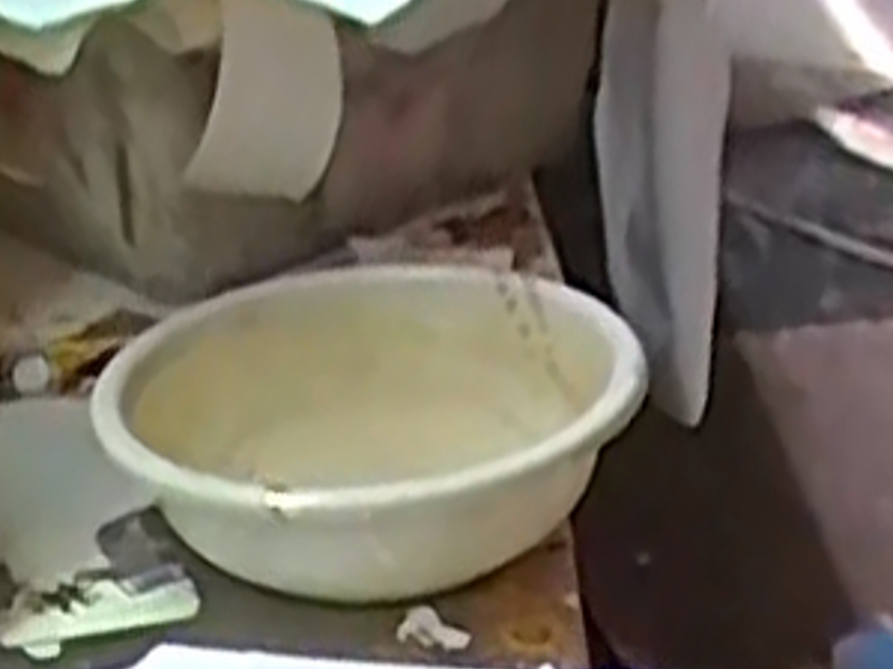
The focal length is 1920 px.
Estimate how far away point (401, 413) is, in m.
0.672
